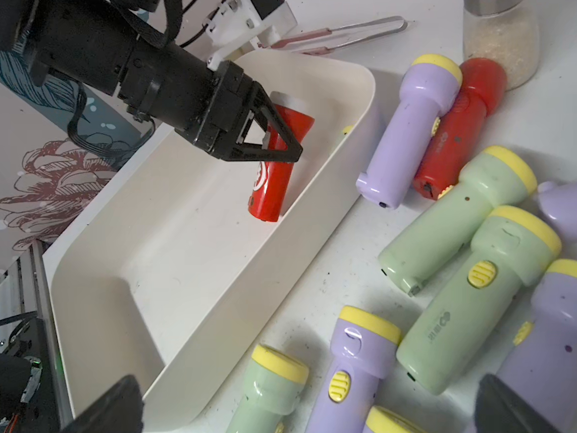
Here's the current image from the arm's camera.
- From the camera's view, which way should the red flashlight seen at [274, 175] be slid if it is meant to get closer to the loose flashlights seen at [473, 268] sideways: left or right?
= right
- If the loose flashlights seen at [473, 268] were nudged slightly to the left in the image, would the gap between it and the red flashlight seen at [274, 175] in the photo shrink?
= yes
